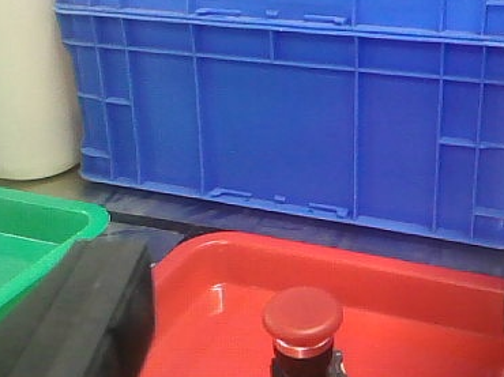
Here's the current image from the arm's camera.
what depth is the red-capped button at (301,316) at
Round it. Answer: Around 31cm.
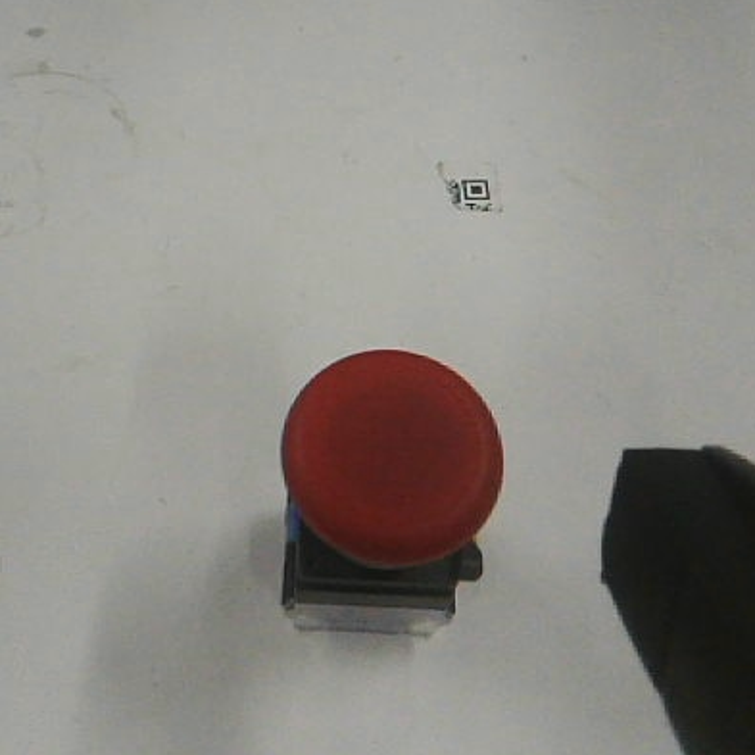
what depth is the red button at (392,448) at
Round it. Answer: Around 16cm.
